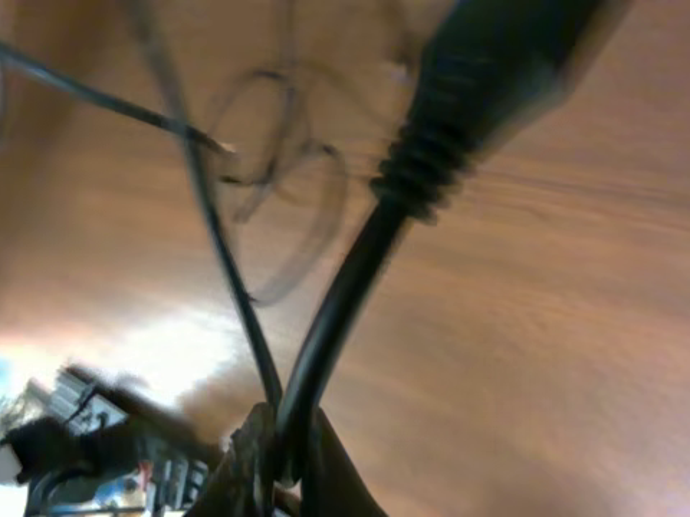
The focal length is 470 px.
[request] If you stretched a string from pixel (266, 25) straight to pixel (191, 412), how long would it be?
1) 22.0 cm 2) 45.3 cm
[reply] 2
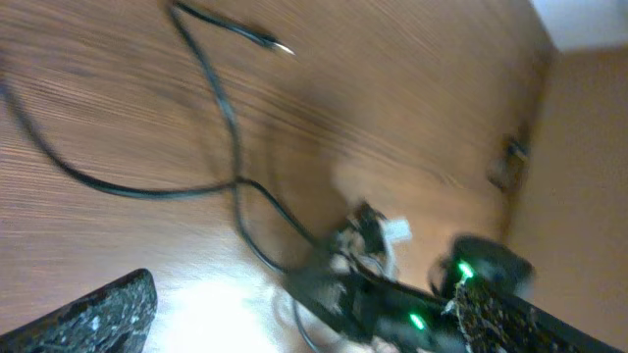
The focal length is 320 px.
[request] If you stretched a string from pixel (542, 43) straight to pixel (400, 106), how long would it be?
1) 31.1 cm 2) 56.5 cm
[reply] 2
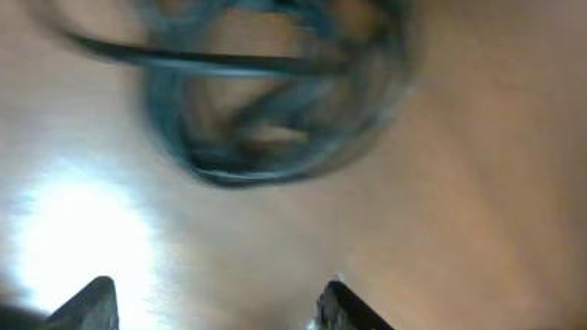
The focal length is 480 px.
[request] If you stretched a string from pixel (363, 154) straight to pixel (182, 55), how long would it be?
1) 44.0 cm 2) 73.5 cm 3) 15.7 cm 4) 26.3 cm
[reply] 3
